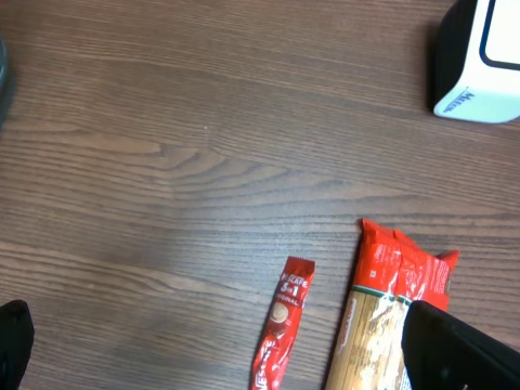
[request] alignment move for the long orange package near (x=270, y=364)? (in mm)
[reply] right: 50 and down: 194
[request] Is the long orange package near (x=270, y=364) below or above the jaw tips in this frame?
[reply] below
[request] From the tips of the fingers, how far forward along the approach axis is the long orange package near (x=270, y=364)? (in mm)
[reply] 139
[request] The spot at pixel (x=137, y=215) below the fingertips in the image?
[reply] no
